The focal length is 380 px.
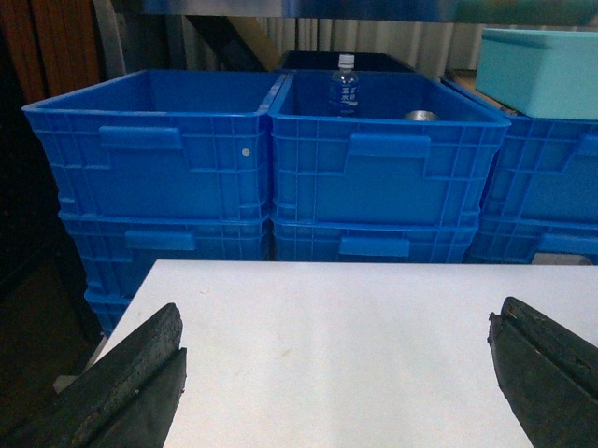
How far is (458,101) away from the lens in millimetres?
647

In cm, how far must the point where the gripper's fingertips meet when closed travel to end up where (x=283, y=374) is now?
32.2

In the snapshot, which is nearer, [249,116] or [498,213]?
[249,116]

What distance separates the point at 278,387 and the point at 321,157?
293 millimetres

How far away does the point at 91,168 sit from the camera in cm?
51.0

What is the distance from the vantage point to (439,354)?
423 mm

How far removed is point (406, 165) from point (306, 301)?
0.23m

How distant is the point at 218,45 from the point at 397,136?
100.1 cm

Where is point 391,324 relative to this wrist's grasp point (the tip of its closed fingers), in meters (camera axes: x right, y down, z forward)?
(0.094, 0.091, 0.363)

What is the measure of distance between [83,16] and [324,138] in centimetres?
58.6

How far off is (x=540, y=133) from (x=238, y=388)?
20.34 inches

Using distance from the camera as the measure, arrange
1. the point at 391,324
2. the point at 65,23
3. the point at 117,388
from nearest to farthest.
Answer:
the point at 117,388, the point at 391,324, the point at 65,23

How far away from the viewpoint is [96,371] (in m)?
0.08

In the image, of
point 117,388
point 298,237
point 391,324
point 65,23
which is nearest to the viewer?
point 117,388

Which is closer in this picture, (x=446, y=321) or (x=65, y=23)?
(x=446, y=321)

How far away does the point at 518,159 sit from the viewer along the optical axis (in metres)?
0.55

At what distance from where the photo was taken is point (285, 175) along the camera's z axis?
52.7 centimetres

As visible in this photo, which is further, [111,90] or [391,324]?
[111,90]

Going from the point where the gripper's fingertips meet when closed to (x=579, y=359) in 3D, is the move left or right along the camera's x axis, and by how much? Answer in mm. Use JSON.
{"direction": "right", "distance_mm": 48}

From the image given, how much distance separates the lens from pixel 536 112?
506mm

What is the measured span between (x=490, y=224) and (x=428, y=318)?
0.22 metres

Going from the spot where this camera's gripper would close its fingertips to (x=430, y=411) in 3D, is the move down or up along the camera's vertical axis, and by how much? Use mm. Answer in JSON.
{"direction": "down", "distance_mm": 150}

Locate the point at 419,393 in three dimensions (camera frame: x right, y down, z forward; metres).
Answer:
(0.112, 0.162, 0.377)

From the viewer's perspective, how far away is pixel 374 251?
0.57m

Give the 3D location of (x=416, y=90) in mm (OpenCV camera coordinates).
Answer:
(250, -327, 864)

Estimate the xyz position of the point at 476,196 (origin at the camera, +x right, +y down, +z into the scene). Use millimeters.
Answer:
(246, -52, 544)

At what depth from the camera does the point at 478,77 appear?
67.0 centimetres
